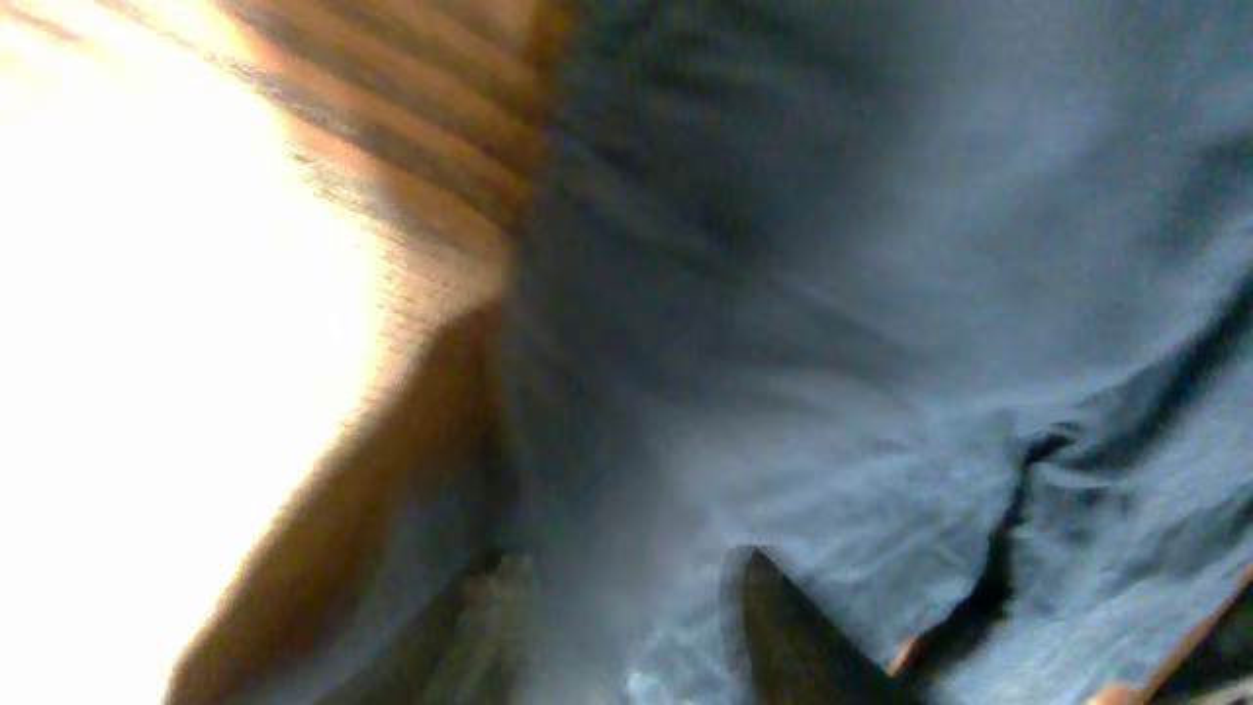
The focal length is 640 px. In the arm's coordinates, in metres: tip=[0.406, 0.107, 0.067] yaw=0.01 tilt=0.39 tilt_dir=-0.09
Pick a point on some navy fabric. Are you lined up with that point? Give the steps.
Navy fabric: pixel (885, 265)
Where the gripper would land: (509, 350)
Offset right in the image ≈ 0.113 m
Offset up in the image ≈ 0.010 m
Image right, in the arm's axes = (cos(yaw), sin(yaw)) = (cos(0.01), sin(0.01)) = (1.000, 0.010)
Image up, in the arm's axes = (-sin(yaw), cos(yaw)) = (-0.010, 1.000)
Move = offset right × image right + offset up × image up = 0.113 × (1.000, 0.010) + 0.010 × (-0.010, 1.000) = (0.113, 0.011) m
Target = tip + move = (0.406, 0.107) + (0.113, 0.011) = (0.519, 0.118) m
Length of the move = √(0.113² + 0.011²) = 0.114 m
Lined up (within 0.02 m)? 0.114 ≥ 0.02, so no
